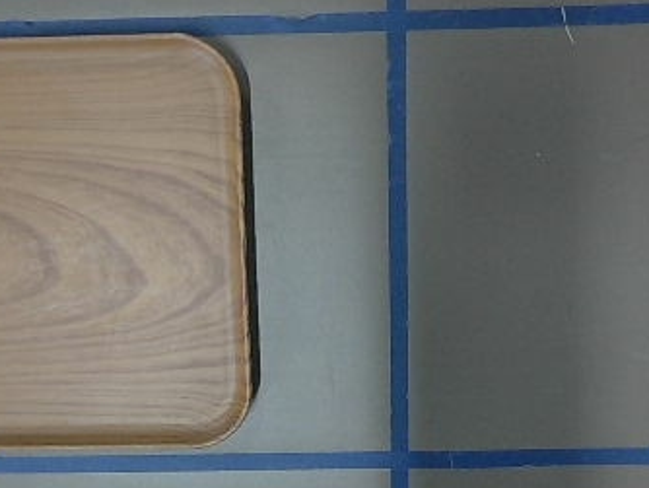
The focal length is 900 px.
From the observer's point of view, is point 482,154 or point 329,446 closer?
point 482,154

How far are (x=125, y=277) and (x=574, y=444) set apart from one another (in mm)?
266

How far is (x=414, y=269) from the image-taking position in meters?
0.488

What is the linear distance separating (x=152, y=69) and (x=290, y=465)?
23.2 cm

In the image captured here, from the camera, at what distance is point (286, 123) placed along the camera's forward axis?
47.6 centimetres

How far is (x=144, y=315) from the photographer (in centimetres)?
49.5

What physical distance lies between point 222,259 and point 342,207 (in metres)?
0.071

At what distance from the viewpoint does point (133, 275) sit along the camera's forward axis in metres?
0.491

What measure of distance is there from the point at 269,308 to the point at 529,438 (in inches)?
6.41

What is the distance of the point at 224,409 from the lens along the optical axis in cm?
50.2

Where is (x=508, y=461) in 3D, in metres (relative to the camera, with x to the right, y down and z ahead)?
(0.103, 0.122, 0.506)

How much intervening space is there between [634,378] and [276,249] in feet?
0.686

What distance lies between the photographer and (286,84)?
472 mm

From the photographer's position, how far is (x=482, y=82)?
0.469 metres

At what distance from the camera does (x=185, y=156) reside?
0.479 meters

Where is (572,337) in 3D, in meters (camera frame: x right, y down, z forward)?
(0.136, 0.051, 0.492)

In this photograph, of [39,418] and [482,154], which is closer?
[482,154]

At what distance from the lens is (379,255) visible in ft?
1.598

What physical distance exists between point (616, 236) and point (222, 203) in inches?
8.35

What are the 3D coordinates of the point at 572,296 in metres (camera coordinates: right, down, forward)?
(0.135, 0.029, 0.488)
